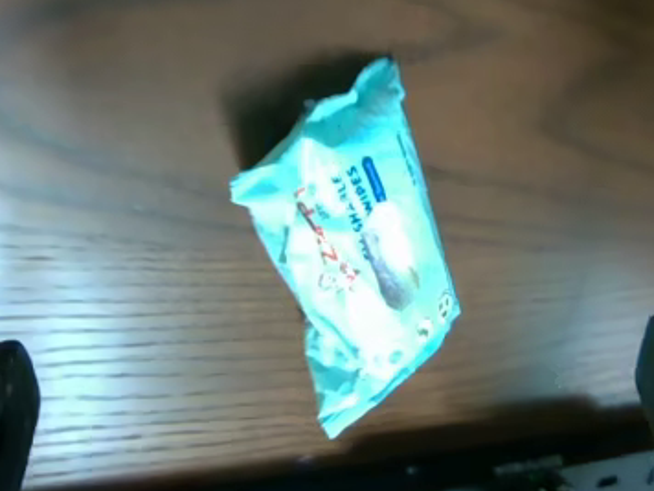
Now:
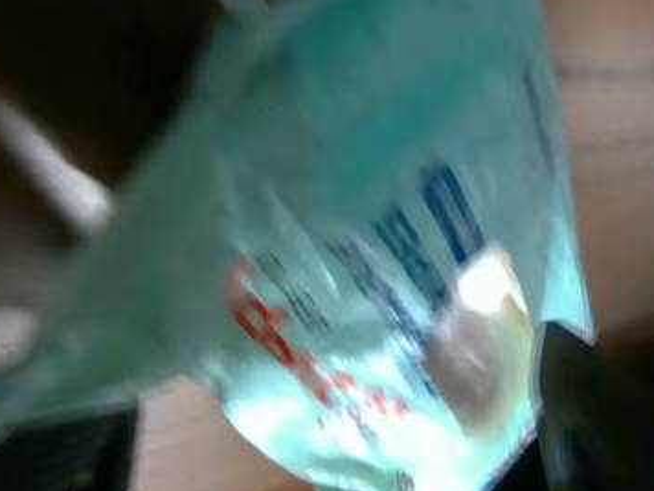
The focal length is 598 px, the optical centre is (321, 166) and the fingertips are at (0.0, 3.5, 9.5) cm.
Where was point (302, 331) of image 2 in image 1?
[319, 218]
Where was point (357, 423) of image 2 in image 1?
[335, 286]
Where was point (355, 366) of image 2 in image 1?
[337, 238]
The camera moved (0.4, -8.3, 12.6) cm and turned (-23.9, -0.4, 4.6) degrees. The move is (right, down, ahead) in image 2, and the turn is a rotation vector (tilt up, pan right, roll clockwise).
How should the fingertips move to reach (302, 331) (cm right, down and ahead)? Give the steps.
Match in image 1: (319, 218)
Lens distortion: small
With the camera's turn undone = (319, 218) rotated by (23.9, 0.4, -4.6) degrees = (317, -39)
Disparity in y = -39 - 331 = -370 px
Pixels from centre = -39 - 166 = -205 px
Depth = (focal length · move down - pixels from centre · move ahead) / disparity = (598 · (-8.3) - (-205) · 12.6) / (-370) = (-4963.4 - (-2583)) / (-370) = -2380.4 / (-370) = 6.4 cm
Right of the camera = (x - centre x) · depth / focal length = (302 - 321) · 6.4 / 598 = -0.2 cm
Down from the camera = (y - centre y) · depth / focal length = (331 - 166) · 6.4 / 598 = 1.8 cm
Offset = (right, down, depth) - fingertips = (-0.2, 1.8, 6.4) - (0.0, 3.5, 9.5) = (-0.2, -1.7, -3.1) cm
Between the fingers? no
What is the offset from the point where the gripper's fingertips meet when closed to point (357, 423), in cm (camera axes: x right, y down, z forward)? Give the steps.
Match in image 1: (335, 286)
Lens distortion: small
With the camera's turn undone = (335, 286) rotated by (23.9, 0.4, -4.6) degrees = (339, 31)
Disparity in y = 31 - 423 = -392 px
Pixels from centre = 31 - 166 = -135 px
Depth = (focal length · move down - pixels from centre · move ahead) / disparity = (598 · (-8.3) - (-135) · 12.6) / (-392) = (-4963.4 - (-1701)) / (-392) = -3262.4 / (-392) = 8.3 cm
Right of the camera = (x - centre x) · depth / focal length = (357 - 321) · 8.3 / 598 = 0.5 cm
Down from the camera = (y - centre y) · depth / focal length = (423 - 166) · 8.3 / 598 = 3.6 cm
Offset = (right, down, depth) - fingertips = (0.5, 3.6, 8.3) - (0.0, 3.5, 9.5) = (0.5, 0.1, -1.2) cm
Between the fingers? yes
